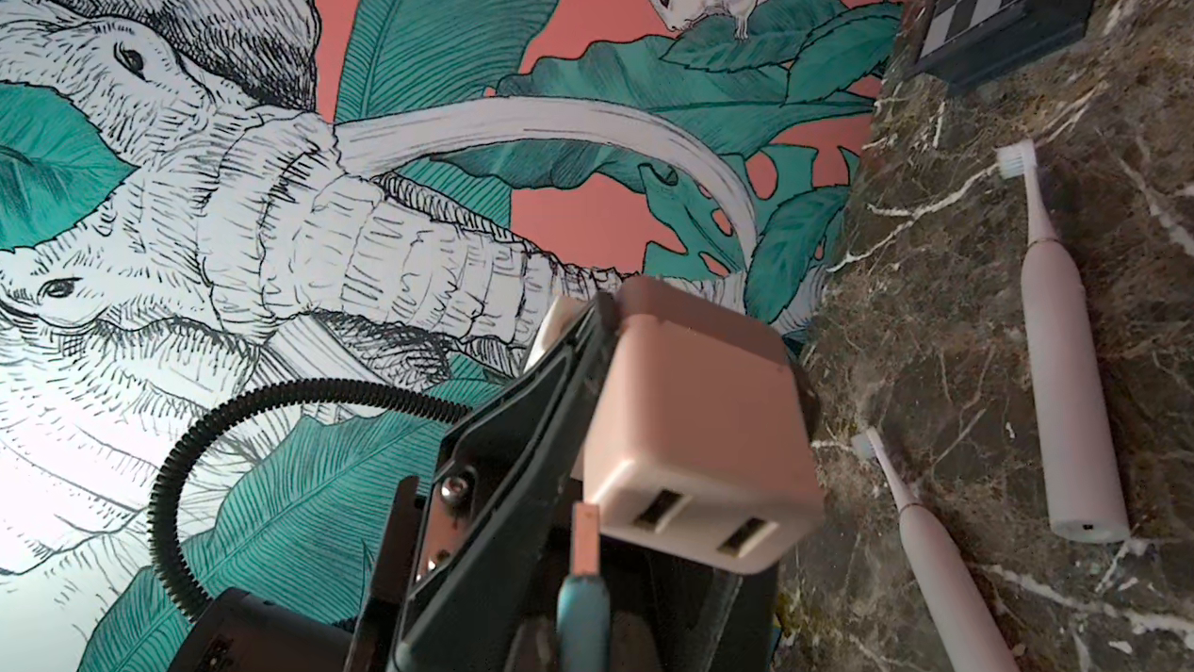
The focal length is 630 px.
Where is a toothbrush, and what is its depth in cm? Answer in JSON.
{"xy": [1086, 511], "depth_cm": 24.3}
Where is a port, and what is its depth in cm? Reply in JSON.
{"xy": [753, 531], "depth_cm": 12.1}
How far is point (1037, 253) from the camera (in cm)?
31.5
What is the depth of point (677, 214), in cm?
65.5
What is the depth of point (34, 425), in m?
0.613
